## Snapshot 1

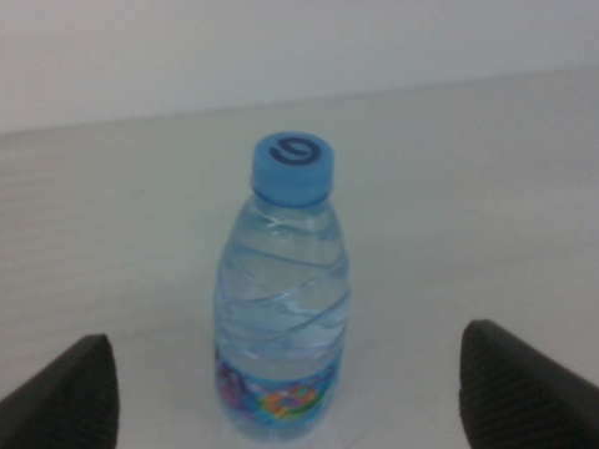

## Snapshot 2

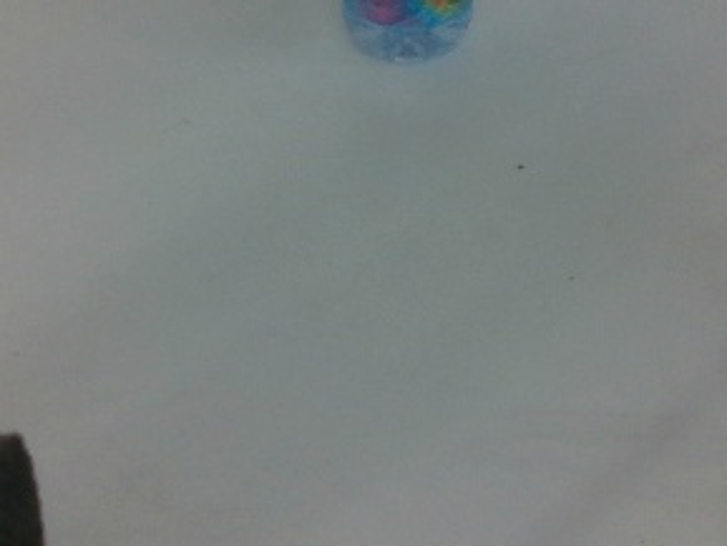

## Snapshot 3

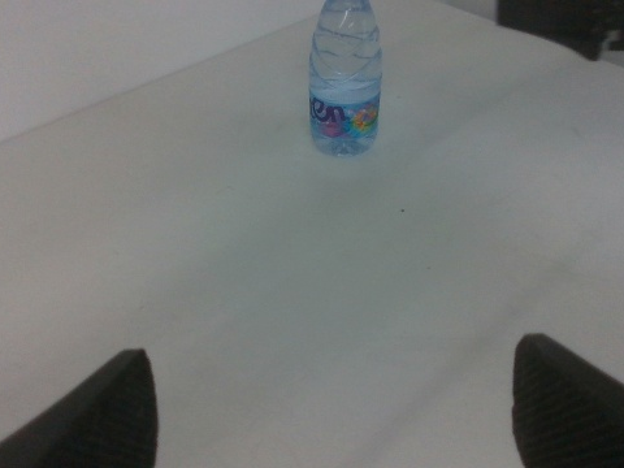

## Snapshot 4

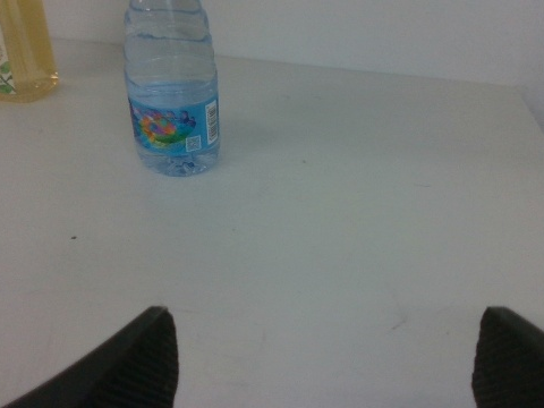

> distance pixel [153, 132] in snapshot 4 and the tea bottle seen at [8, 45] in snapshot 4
Close to 7.6 inches.
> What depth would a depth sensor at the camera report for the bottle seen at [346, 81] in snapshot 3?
19.8 inches.
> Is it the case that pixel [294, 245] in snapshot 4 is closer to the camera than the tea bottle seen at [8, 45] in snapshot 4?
yes
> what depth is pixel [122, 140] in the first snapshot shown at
The camera is 20.9 inches from pixel [122, 140] in the first snapshot shown.
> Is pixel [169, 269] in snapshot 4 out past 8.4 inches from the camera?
yes
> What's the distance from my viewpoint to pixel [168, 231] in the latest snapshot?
Pixel [168, 231] in the latest snapshot sits about 14.0 inches away.
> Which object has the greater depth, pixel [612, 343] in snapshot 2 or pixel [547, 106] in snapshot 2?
Pixel [547, 106] in snapshot 2, by depth.
